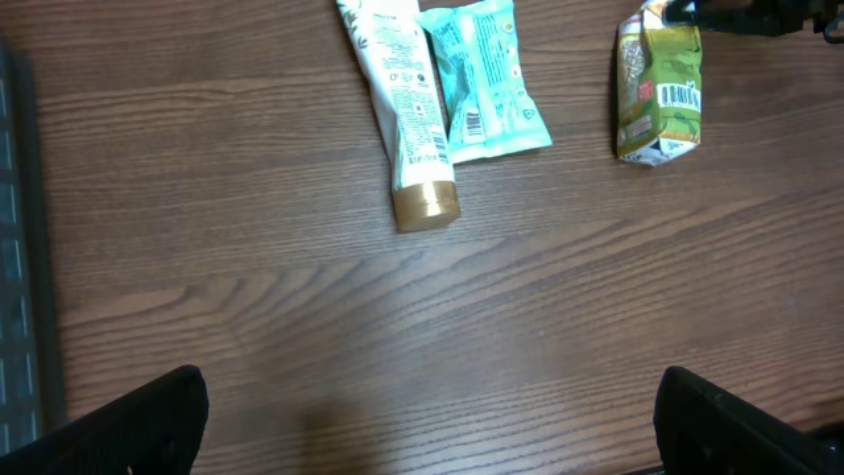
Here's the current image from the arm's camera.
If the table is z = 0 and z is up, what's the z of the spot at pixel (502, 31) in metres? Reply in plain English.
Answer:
It's 0.026 m up.
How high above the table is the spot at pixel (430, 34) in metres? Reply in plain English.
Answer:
It's 0.019 m up.
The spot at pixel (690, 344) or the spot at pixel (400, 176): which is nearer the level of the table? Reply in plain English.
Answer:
The spot at pixel (690, 344) is lower.
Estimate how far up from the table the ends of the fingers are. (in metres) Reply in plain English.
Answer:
The tips are 0.247 m up.
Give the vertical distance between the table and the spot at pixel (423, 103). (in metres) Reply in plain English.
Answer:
Its height is 0.038 m.
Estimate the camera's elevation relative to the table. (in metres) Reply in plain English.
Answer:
It's 0.345 m up.
